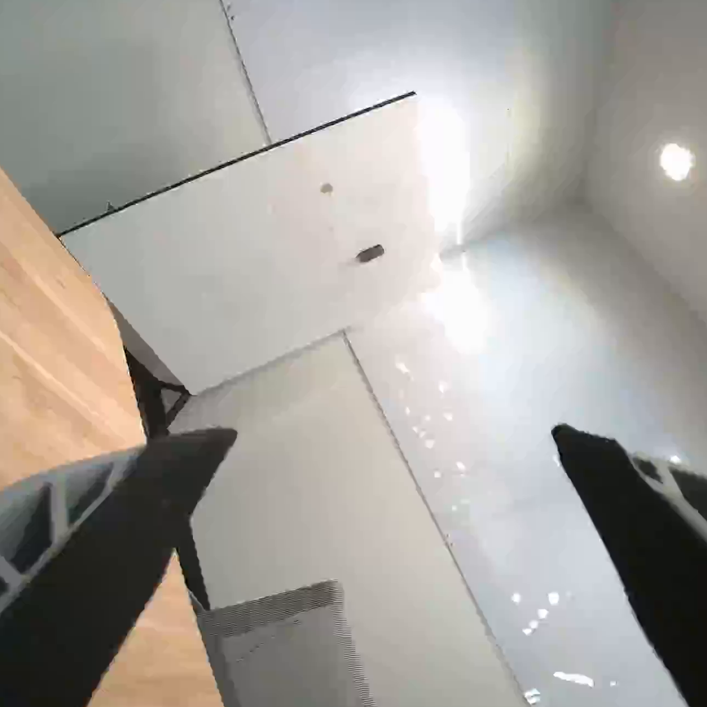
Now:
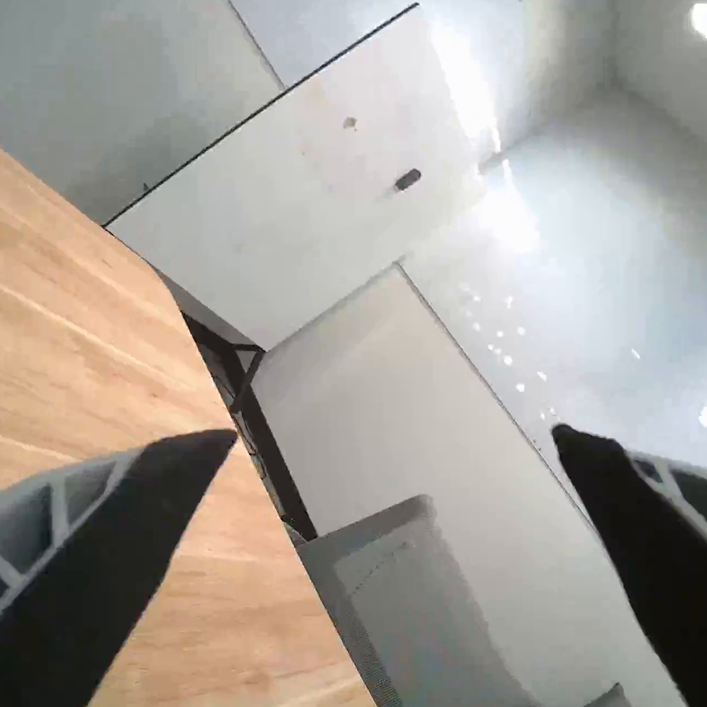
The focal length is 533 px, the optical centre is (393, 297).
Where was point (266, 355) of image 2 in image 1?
[191, 399]
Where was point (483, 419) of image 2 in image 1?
[401, 505]
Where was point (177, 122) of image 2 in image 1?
[155, 150]
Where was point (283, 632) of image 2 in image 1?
[175, 706]
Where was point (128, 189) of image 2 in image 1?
[92, 205]
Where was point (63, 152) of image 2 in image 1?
[35, 153]
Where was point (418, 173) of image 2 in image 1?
[381, 249]
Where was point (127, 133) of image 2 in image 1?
[105, 150]
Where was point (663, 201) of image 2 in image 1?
[607, 321]
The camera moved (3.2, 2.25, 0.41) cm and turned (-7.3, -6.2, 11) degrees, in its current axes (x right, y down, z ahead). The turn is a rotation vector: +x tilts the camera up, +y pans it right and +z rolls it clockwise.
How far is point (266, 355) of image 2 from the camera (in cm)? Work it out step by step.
Same point in image 1: (191, 399)
Lens distortion: small
Corrected for the turn = (191, 399) rotated by (7.3, 6.2, -11) degrees = (273, 357)
Parallax in x = 273 - 266 = 7 px, too small to triangulate
Depth ~ 303.7 cm
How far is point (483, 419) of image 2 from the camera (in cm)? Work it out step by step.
Same point in image 1: (401, 505)
Lens distortion: small
Corrected for the turn = (401, 505) rotated by (7.3, 6.2, -11) degrees = (489, 422)
Parallax in x = 489 - 483 = 6 px, too small to triangulate
Depth ~ 247.5 cm
